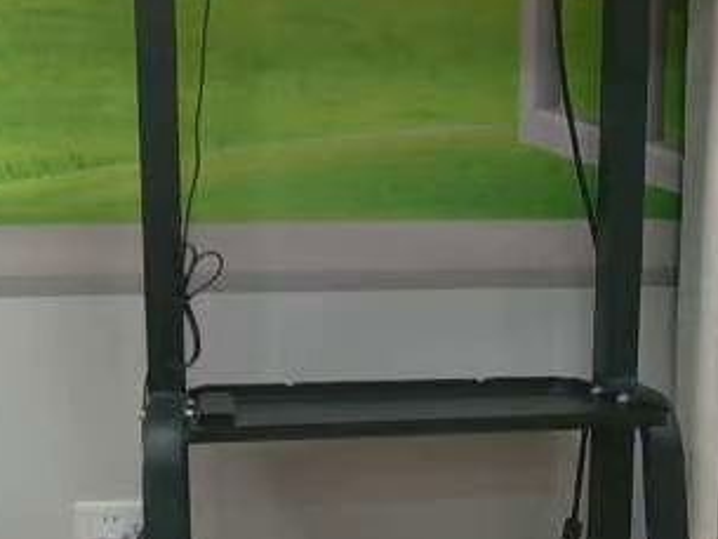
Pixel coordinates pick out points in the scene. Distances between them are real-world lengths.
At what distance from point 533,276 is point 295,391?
350 millimetres

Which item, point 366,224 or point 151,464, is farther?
point 366,224

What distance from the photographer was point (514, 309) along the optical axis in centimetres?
116.7

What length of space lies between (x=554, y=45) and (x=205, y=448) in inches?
25.65

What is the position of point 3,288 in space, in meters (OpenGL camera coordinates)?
(-0.422, -0.024, -1.093)

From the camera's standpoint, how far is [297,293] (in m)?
1.13

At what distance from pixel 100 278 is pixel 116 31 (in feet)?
0.94

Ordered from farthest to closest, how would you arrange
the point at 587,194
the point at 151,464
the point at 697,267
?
the point at 587,194 > the point at 697,267 > the point at 151,464

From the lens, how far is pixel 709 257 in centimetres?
104.9

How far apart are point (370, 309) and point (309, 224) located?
5.03 inches

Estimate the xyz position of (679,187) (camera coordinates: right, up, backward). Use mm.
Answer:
(401, 100, -1177)

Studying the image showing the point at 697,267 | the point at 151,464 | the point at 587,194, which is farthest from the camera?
the point at 587,194

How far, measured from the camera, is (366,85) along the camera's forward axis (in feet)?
3.73

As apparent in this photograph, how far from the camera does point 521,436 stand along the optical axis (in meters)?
1.17

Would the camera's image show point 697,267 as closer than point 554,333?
Yes

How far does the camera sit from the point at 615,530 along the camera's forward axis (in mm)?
1061

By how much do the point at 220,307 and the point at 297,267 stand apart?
106 mm

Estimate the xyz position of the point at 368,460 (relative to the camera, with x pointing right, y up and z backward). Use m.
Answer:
(0.012, -0.242, -1.145)

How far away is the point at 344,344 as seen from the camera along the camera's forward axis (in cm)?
114.3

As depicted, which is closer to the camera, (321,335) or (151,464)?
(151,464)

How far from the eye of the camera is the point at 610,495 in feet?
3.49

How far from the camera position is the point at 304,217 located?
3.715 ft

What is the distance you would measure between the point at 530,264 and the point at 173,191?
0.46m
